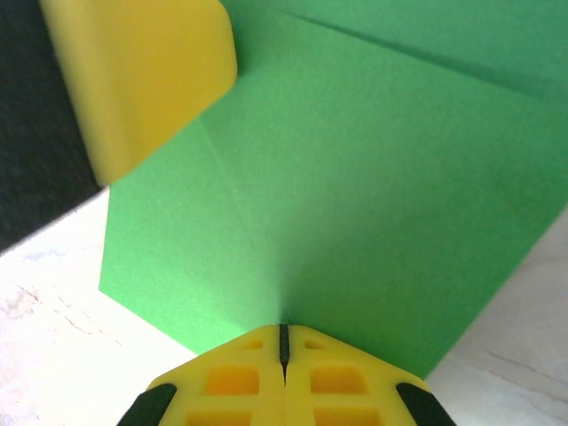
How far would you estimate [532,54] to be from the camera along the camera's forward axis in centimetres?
5.3

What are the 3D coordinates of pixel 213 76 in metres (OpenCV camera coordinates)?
(-0.012, -0.025, 0.064)

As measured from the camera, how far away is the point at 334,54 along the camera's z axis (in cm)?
6.5

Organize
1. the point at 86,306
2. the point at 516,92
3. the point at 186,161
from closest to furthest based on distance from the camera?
1. the point at 516,92
2. the point at 186,161
3. the point at 86,306

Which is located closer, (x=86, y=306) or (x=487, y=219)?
(x=487, y=219)

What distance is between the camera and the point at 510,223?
0.06 metres

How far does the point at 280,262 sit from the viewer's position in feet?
0.28

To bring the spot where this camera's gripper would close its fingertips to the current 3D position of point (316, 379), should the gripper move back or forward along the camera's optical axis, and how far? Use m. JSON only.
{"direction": "back", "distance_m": 0.022}

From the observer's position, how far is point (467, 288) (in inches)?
2.70

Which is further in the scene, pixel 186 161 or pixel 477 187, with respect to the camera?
pixel 186 161

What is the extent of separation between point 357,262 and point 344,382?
0.083ft

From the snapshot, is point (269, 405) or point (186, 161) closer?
point (269, 405)

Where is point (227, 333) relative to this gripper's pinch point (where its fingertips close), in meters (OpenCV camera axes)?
(-0.017, 0.000, 0.010)

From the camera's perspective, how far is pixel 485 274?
0.07 meters

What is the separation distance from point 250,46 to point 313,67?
0.01 meters

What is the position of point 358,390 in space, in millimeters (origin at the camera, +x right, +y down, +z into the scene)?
(16, 35, 69)

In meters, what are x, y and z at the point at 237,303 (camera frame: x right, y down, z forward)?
(-0.012, 0.025, 0.097)

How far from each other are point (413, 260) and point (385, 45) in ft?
0.14

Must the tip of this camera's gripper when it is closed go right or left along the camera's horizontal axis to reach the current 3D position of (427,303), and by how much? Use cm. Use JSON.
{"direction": "right", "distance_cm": 3.0}

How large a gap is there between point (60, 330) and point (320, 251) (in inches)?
5.34

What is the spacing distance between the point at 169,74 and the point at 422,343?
7.3cm

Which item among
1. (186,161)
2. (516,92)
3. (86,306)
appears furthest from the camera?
(86,306)

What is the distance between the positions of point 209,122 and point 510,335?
0.08 m

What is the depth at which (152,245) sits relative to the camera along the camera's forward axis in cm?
10.5

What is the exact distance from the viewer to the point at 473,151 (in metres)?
0.06

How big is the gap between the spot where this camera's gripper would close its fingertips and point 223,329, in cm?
2.1

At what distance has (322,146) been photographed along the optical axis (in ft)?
0.24
